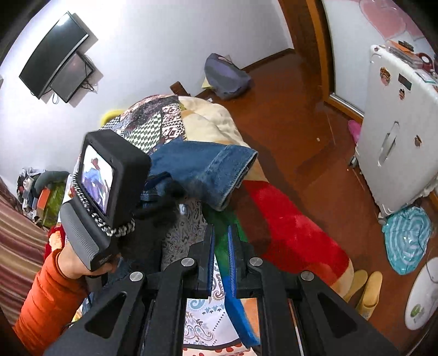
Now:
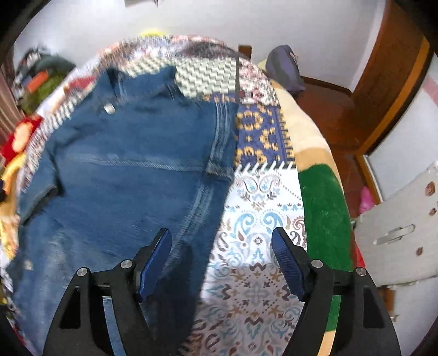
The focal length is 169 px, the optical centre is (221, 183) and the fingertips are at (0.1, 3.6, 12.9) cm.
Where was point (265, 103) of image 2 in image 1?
[176, 136]
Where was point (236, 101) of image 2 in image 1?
[160, 147]
